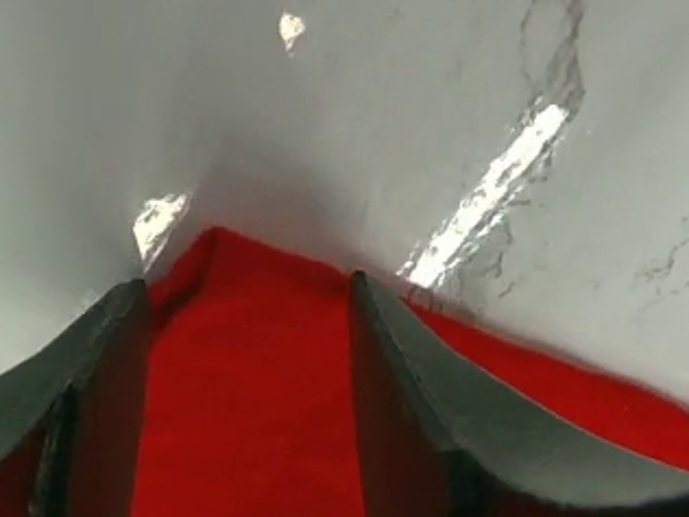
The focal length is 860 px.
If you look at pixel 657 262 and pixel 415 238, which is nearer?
pixel 415 238

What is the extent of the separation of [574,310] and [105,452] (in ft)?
0.370

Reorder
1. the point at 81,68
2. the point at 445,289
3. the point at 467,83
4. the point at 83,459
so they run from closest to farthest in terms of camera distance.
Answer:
the point at 83,459 < the point at 81,68 < the point at 467,83 < the point at 445,289

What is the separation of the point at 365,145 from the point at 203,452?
0.073 meters

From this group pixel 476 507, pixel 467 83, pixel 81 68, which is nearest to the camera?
pixel 476 507

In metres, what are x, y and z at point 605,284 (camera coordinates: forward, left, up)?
(0.182, -0.053, -0.005)

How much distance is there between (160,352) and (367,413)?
51mm

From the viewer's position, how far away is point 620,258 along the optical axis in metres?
0.179

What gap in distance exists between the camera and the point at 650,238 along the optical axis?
17.8 centimetres

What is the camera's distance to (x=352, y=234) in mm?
157

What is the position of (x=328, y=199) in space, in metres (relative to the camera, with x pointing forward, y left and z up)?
(0.151, 0.003, 0.010)

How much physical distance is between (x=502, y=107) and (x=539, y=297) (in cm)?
4.6

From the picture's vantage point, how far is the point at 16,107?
0.125 metres

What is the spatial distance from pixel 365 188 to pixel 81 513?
0.081 metres

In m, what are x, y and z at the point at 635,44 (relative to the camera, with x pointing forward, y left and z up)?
(0.151, -0.050, 0.037)

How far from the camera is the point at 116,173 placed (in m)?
0.137

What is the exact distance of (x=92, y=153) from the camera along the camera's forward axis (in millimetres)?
133

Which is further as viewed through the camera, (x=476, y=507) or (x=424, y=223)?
(x=424, y=223)

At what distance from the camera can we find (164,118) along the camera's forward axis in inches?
5.27

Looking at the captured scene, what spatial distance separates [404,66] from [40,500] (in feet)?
0.303

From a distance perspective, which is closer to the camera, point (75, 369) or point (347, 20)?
point (75, 369)

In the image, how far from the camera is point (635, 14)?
14.7cm

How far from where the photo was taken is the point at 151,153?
136mm
